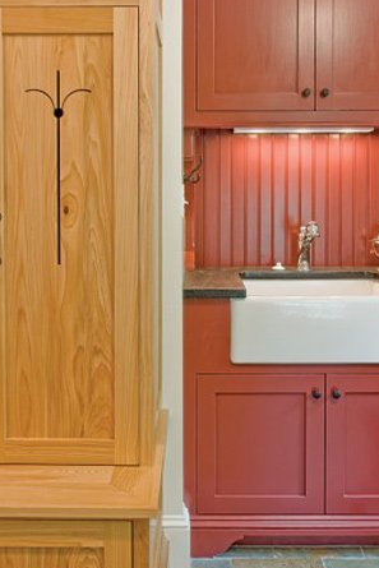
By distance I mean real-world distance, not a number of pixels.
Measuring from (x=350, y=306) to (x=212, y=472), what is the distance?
759mm

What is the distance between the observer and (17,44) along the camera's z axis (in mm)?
1968

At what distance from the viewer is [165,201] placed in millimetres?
2609

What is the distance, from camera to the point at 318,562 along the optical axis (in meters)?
2.70

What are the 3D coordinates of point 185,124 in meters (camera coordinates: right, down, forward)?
(-0.02, -0.62, 3.16)

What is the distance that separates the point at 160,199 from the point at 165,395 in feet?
2.17

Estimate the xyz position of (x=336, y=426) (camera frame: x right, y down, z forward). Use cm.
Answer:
(52, 51, 280)

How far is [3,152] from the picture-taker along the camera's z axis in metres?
1.97

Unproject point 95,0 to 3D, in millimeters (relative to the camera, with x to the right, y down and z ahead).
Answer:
(-227, -679, 1958)

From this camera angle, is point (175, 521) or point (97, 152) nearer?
point (97, 152)

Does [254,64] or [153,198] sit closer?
[153,198]

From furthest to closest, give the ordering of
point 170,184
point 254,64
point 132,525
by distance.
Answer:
point 254,64, point 170,184, point 132,525

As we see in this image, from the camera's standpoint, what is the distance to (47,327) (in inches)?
78.1

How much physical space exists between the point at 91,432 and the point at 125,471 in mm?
135

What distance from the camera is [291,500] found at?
9.21ft

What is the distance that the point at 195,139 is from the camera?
3.42 meters

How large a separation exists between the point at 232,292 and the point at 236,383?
0.33 m

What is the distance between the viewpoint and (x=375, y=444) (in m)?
2.80

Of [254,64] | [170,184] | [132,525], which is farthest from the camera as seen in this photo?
[254,64]

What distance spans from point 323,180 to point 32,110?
182 cm

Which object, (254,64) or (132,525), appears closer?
(132,525)

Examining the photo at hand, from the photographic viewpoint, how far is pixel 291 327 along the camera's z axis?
109 inches

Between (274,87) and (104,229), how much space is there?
1.46 m
